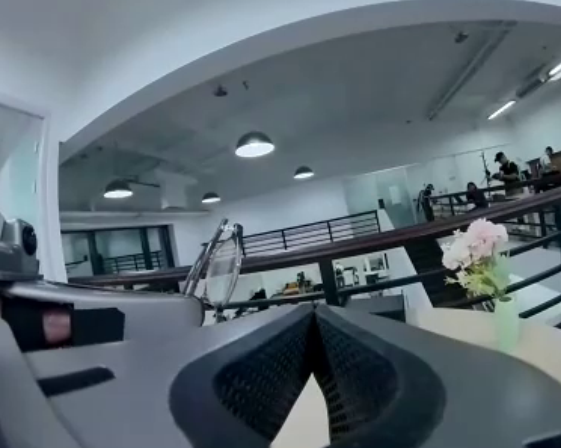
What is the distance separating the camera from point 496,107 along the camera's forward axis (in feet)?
11.111

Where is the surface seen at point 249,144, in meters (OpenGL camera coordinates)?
(-0.395, 0.967, -2.694)

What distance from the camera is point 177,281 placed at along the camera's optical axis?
1253mm

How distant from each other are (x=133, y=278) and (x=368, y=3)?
2.096 m

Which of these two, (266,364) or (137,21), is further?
(137,21)

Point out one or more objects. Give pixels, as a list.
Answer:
- glasses (217, 260)

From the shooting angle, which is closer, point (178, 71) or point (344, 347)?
point (344, 347)

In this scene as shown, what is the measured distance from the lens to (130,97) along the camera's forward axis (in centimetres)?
131.0

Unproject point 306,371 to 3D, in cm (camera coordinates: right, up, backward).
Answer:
(1.1, -7.4, -10.5)

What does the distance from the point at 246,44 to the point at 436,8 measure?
3.653 feet

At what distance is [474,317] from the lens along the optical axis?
476mm

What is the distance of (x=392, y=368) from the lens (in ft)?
0.194

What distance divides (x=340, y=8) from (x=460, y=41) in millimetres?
2198

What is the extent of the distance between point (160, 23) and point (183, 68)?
48.8cm

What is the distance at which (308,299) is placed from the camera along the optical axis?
1.041m

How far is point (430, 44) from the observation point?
2329mm

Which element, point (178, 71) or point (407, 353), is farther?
point (178, 71)

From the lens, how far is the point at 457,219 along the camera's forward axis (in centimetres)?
81.5
